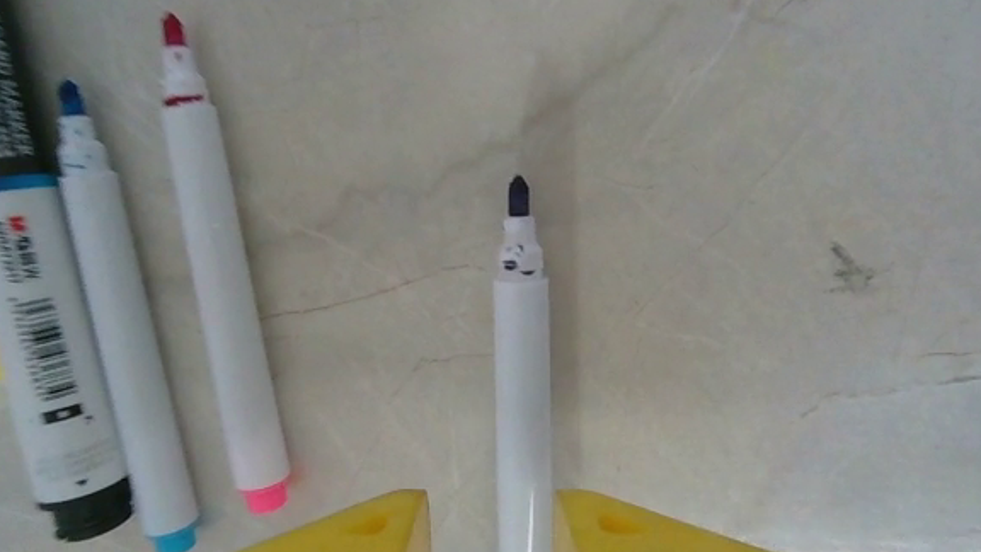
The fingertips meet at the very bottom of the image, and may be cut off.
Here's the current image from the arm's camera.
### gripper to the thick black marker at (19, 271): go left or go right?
left

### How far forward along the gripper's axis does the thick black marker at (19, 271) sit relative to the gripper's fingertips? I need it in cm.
3

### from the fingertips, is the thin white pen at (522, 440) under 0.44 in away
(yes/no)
no

